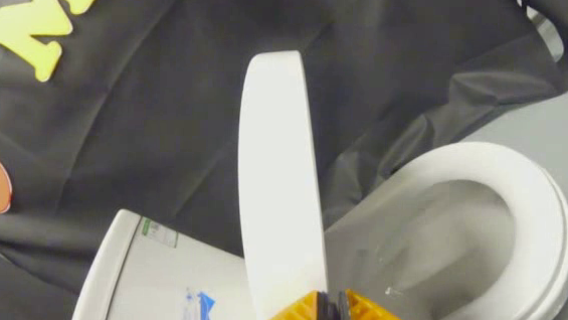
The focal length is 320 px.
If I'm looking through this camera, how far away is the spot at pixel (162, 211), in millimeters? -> About 1002 mm.
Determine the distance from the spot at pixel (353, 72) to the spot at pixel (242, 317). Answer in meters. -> About 0.814 m.
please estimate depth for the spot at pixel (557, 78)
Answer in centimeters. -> About 66.2 cm.
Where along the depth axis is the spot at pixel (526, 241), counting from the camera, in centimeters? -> About 24.6 cm.
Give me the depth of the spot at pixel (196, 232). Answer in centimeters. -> About 107.7 cm.
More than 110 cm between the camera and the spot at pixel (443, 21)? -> No.
